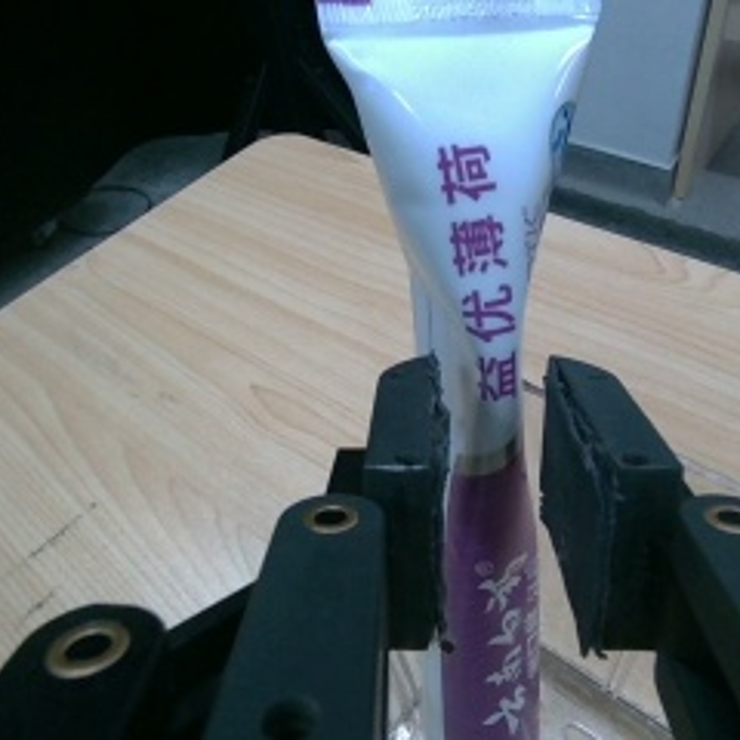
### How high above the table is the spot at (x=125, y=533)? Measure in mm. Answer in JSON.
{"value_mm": 0}

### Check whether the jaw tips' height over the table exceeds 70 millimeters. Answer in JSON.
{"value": true}

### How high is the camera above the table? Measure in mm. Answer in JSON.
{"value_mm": 224}

